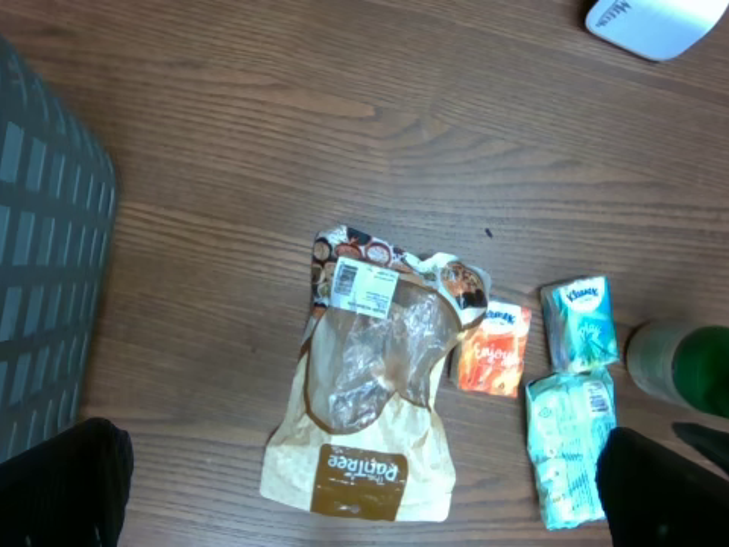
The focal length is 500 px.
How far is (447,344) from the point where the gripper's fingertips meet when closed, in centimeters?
29.7

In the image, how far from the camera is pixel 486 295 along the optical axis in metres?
0.39

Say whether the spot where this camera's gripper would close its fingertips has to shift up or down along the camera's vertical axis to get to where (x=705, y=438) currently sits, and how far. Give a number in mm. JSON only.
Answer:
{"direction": "down", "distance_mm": 75}

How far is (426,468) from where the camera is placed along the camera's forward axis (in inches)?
15.09

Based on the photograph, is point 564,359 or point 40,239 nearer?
point 40,239

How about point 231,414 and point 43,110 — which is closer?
point 43,110

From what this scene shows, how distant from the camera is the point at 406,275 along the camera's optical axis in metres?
0.38

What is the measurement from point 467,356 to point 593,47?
0.967 ft

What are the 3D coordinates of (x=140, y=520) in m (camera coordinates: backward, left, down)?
(-0.393, 0.181, 0.199)

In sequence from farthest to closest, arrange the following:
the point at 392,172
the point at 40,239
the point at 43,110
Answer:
the point at 392,172 > the point at 40,239 > the point at 43,110

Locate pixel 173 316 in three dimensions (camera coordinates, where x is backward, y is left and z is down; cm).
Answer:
(-39.7, 15.4, 3.5)

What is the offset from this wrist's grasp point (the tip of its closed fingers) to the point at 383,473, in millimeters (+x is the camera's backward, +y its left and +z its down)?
(-282, -16, 119)

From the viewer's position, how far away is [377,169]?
415 mm

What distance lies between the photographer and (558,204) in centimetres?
43.0

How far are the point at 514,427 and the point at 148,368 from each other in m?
0.31

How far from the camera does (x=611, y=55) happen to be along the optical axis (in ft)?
1.43

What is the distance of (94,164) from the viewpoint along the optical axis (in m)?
0.33

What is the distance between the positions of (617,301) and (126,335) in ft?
1.37

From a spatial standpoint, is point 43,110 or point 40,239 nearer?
point 43,110

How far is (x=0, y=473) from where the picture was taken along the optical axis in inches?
2.72

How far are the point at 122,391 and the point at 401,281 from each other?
0.788 ft

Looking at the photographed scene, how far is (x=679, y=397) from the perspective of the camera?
0.37 m

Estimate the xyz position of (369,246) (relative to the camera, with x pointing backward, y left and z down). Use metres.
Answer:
(-0.392, -0.004, -0.021)

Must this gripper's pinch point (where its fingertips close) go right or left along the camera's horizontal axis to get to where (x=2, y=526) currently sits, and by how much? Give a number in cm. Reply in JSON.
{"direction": "left", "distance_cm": 4.7}

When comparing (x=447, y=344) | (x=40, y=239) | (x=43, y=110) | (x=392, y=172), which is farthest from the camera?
(x=392, y=172)

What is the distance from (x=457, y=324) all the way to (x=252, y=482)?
211 millimetres

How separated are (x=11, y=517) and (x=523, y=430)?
41.6 centimetres
